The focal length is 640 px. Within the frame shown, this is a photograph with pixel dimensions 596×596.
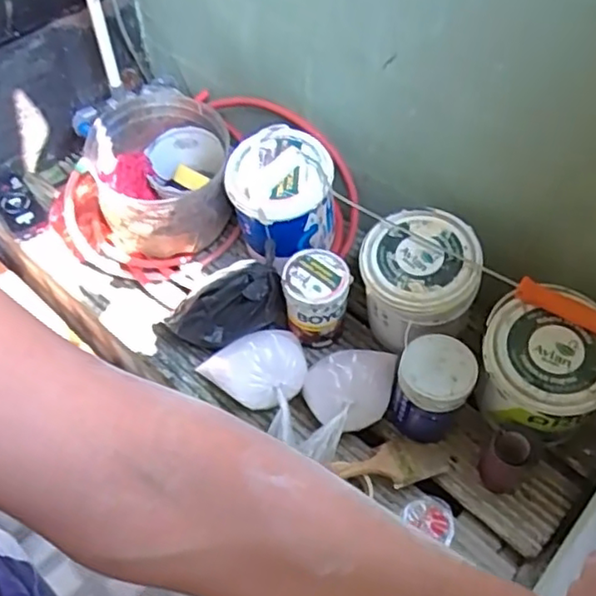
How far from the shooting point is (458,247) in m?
0.972

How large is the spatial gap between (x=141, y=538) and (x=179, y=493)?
0.024 m

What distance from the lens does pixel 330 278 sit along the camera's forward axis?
3.355 feet

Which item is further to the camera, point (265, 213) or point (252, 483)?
point (265, 213)

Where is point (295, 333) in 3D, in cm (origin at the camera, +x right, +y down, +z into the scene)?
(-0.5, 6.1, 109.6)

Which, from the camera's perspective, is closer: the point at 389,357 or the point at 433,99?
the point at 433,99

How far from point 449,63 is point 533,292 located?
34.6cm

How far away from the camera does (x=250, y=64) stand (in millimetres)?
1147

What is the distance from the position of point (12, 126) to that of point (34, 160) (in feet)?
0.322

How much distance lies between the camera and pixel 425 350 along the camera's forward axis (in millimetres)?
916

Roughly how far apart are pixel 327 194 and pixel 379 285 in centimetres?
20.1

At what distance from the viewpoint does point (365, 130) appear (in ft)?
3.518

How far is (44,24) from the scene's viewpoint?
1.139 metres

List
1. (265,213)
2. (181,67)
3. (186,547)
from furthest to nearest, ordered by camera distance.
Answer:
(181,67), (265,213), (186,547)

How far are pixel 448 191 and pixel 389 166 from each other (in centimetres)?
11.2

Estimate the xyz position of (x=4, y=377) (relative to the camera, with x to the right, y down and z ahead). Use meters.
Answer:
(-0.114, 0.031, 0.248)

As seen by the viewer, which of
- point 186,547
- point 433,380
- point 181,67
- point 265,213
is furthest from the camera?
point 181,67

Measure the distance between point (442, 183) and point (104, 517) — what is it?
896 millimetres

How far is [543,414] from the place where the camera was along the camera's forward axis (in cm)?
86.2

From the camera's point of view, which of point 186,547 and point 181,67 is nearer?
point 186,547

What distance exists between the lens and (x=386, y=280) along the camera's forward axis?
0.959 m

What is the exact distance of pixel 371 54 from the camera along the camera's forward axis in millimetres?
966

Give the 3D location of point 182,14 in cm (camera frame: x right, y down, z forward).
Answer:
(-21.1, -51.8, 116.7)
